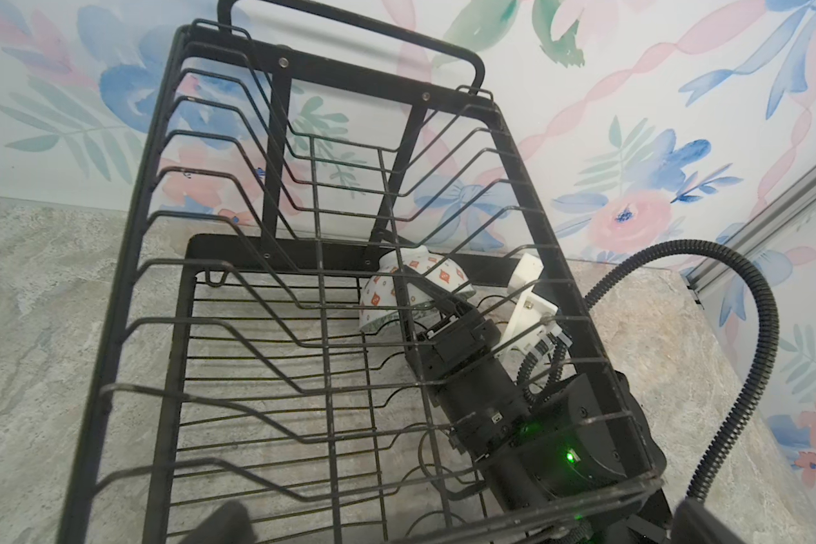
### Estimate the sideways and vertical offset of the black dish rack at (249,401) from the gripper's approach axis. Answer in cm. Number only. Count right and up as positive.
[-18.2, -17.4]

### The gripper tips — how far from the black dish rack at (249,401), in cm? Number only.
34.5

